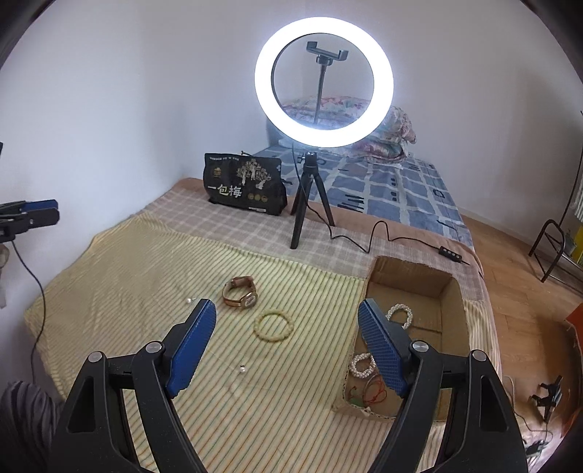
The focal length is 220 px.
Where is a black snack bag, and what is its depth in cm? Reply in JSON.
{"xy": [244, 189], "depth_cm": 56.8}
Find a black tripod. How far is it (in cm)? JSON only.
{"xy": [302, 205], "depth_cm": 46.5}
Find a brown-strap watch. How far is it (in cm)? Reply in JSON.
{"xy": [241, 292], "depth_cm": 37.6}
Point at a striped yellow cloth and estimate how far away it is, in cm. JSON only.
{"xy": [146, 291], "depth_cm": 35.7}
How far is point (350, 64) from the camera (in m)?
1.121
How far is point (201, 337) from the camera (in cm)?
9.1
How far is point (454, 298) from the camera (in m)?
0.295
